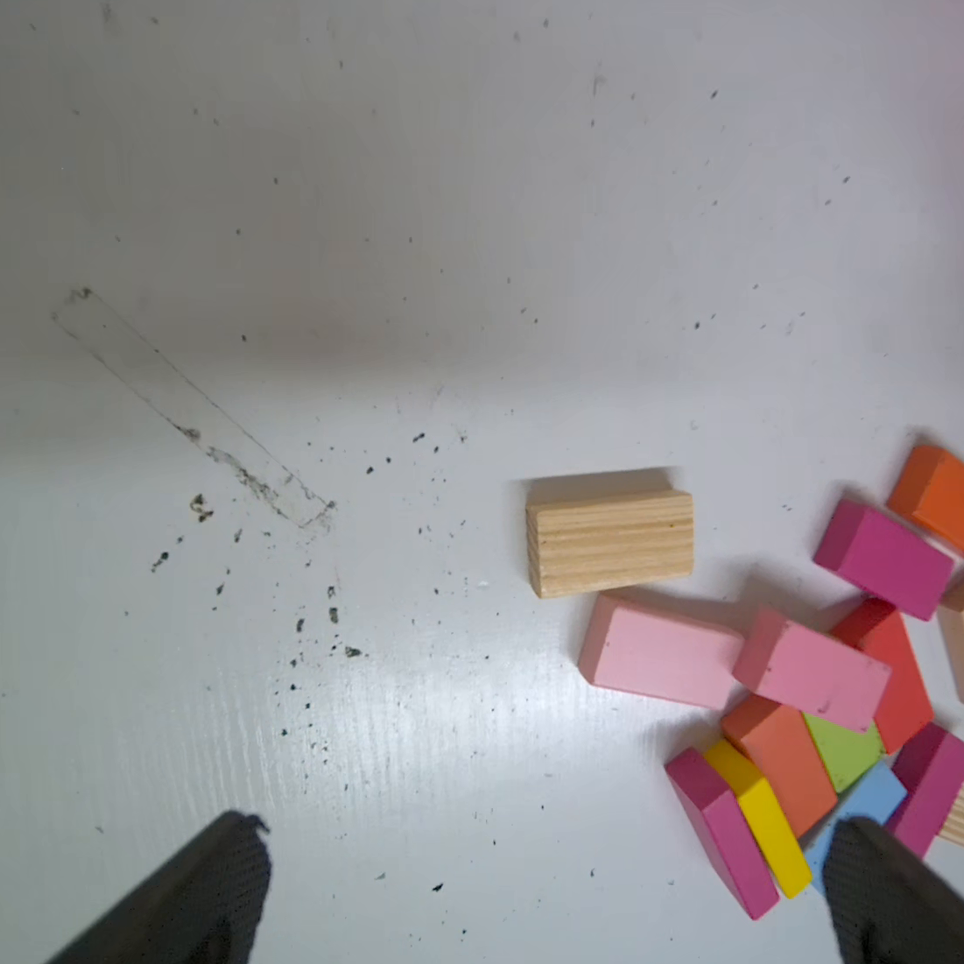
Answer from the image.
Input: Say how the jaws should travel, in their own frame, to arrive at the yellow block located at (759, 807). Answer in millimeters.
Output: The fingertips will meet the yellow block located at (759, 807) after a gripper-frame move of 82 millimeters to the right, 110 millimeters down and 92 millimeters forward.
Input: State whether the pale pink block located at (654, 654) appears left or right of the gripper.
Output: Right, I think.
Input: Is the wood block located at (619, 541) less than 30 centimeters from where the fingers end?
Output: yes
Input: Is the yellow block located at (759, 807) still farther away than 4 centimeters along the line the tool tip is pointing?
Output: yes
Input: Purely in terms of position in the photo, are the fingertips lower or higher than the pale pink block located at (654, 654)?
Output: The fingertips are lower in the photo.
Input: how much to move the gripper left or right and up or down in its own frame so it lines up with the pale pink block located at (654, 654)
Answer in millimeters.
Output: You'd move 39 millimeters to the right and 54 millimeters down.
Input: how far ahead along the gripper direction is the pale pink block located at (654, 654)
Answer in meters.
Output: I'd say 0.109 meters.
